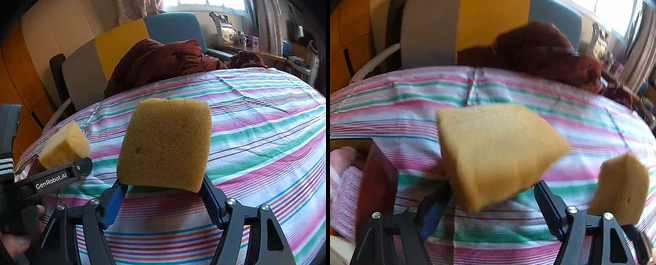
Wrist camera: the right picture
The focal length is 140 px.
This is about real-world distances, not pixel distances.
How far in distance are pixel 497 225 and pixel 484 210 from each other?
0.69 inches

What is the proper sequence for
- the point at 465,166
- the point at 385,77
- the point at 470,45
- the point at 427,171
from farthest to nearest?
the point at 470,45
the point at 385,77
the point at 427,171
the point at 465,166

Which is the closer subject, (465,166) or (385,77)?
(465,166)

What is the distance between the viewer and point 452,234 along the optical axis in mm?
85

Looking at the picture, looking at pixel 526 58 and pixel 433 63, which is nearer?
pixel 526 58

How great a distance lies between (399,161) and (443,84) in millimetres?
151

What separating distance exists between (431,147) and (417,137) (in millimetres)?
24

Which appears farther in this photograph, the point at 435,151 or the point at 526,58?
the point at 526,58

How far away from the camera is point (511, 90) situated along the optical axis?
22.6cm

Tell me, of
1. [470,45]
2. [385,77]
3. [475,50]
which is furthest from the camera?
[470,45]

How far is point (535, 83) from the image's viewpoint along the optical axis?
262 mm

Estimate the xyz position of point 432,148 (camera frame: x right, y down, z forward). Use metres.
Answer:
(-0.065, 0.017, 0.135)

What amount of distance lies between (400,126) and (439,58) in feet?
2.22

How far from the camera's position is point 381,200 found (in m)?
0.07

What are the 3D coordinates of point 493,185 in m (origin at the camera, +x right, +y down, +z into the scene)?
(0.000, 0.027, 0.067)

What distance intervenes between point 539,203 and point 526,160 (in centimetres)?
4.9

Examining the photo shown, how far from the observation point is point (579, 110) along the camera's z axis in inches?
9.26

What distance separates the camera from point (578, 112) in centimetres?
22.9

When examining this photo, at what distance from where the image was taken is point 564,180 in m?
0.13

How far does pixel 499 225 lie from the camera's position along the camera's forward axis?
0.310 feet

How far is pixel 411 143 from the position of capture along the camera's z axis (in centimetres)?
13.5

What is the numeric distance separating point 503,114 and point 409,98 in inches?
6.58

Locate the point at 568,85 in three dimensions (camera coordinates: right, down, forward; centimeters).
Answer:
(18.8, -12.2, 29.2)
